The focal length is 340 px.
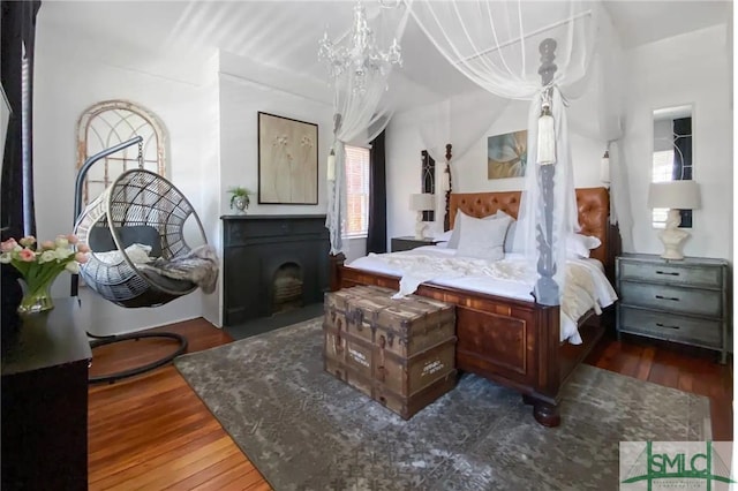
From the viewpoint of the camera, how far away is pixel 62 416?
0.92 m

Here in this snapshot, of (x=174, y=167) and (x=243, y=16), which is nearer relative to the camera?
(x=243, y=16)

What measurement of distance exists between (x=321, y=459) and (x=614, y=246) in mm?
3157

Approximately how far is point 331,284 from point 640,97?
339cm

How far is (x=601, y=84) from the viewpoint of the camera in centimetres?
252

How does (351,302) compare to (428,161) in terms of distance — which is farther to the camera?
(428,161)

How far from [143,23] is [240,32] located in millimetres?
757

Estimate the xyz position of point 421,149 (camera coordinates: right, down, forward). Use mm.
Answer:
(764, -1401, 5016)

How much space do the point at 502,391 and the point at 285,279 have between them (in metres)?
2.75

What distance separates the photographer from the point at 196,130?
3.75 metres

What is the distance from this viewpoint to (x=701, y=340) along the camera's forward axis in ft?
8.74

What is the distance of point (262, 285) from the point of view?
3840 mm

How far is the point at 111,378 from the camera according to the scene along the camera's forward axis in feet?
7.68

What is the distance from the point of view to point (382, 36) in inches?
112

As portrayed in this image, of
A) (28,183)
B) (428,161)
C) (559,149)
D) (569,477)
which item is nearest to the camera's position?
(569,477)

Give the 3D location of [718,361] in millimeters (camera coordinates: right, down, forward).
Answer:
(2666, 883, 2625)

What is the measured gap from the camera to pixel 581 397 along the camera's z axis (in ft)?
7.10

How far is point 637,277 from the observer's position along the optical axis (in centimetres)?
293

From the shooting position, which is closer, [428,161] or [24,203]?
[24,203]

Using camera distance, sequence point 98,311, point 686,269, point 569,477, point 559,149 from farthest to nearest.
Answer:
point 98,311
point 686,269
point 559,149
point 569,477

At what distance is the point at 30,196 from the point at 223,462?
7.09 feet

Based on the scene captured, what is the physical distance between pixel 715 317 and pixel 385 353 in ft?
8.50

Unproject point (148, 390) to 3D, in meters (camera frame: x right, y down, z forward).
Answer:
(-1.45, 0.95, 2.27)
